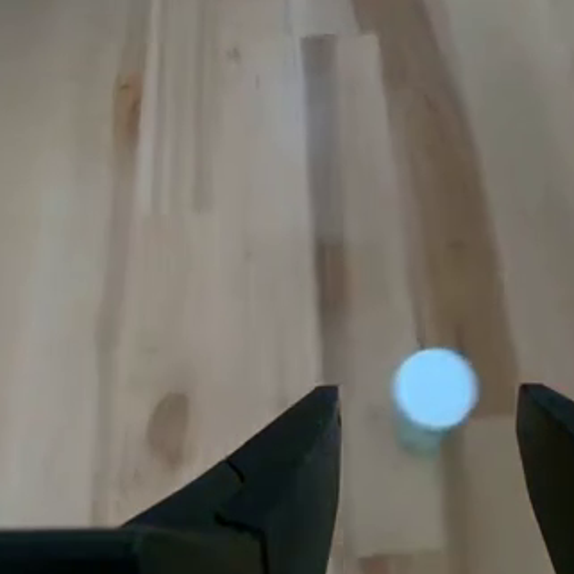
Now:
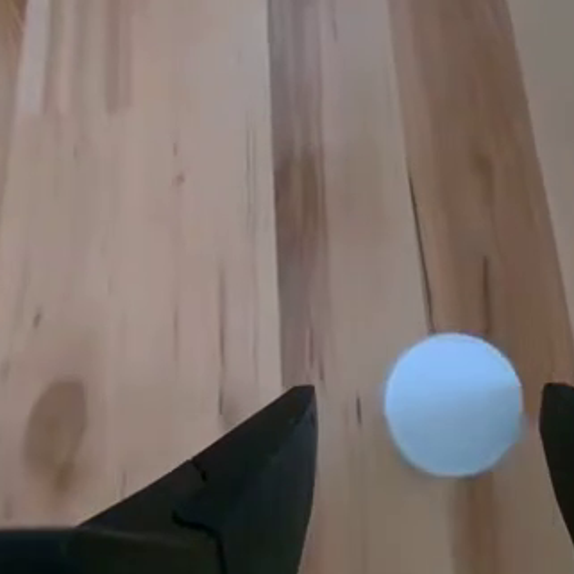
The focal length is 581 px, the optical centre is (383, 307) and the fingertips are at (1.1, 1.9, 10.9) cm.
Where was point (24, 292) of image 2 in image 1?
[142, 332]
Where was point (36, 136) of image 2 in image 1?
[149, 230]
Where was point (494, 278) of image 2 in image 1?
[464, 322]
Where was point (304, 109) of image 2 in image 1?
[332, 211]
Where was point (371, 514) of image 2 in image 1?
[380, 479]
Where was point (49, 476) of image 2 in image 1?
[164, 458]
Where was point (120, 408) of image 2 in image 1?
[210, 411]
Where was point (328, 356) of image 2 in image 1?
[350, 376]
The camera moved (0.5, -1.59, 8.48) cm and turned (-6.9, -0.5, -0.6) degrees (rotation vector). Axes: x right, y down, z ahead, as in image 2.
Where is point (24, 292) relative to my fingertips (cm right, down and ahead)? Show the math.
Same point in image 1: (142, 332)
Lens distortion: small
Corrected for the turn = (142, 332) rotated by (6.9, 0.5, 0.6) degrees = (147, 259)
Parallax in x = 147 - 24 = 123 px
Pixels from centre = 147 - 383 = -236 px
Depth = (focal length * move right - pixels from centre * move ahead) / parallax = (581 * 0.5 - (-236) * 8.48) / 123 = (290.5 - (-2001.28)) / 123 = 2291.78 / 123 = 18.6 cm
Right of the camera = (x - centre x) * depth / focal length = (24 - 383) * 18.6 / 581 = -11.5 cm
Down from the camera = (y - centre y) * depth / focal length = (292 - 307) * 18.6 / 581 = -0.5 cm
From the fingertips = (right, down, depth) - fingertips = (-11.5, -0.5, 18.6) - (1.1, 1.9, 10.9) = (-12.6, -2.4, 7.7) cm
Would closing now pinch that exact spot? no
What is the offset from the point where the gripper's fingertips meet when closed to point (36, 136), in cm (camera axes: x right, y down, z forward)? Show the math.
Same point in image 1: (149, 230)
Lens distortion: small
Corrected for the turn = (149, 230) rotated by (6.9, 0.5, 0.6) degrees = (151, 155)
Parallax in x = 151 - 36 = 115 px
Pixels from centre = 151 - 383 = -232 px
Depth = (focal length * move right - pixels from centre * move ahead) / parallax = (581 * 0.5 - (-232) * 8.48) / 115 = (290.5 - (-1967.36)) / 115 = 2257.86 / 115 = 19.6 cm
Right of the camera = (x - centre x) * depth / focal length = (36 - 383) * 19.6 / 581 = -11.7 cm
Down from the camera = (y - centre y) * depth / focal length = (136 - 307) * 19.6 / 581 = -5.8 cm
From the fingertips = (right, down, depth) - fingertips = (-11.7, -5.8, 19.6) - (1.1, 1.9, 10.9) = (-12.8, -7.7, 8.7) cm
Would closing now pinch that exact spot? no
